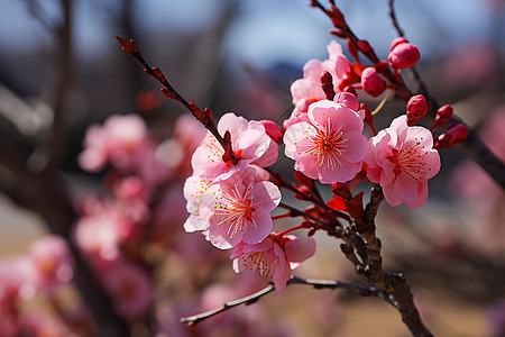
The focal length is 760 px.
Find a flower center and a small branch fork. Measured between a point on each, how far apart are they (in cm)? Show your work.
Flower center: pixel (235, 210), depth ≈ 22.5 cm
Small branch fork: pixel (293, 281), depth ≈ 25.5 cm
Offset in the image plane ≈ 3.1 cm
Depth offset = 25.5 − 22.5 = 3.0 cm
Total distance = √(offset in the image plane² + depth offset²) = √(3.1² + 3.0²) = 4.3 cm
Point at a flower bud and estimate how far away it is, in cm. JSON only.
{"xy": [451, 136], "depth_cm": 23.1}
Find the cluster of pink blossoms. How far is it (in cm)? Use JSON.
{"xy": [314, 156], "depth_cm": 22.6}
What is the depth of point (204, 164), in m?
0.229
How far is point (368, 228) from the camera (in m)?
0.224
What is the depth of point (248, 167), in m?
0.224
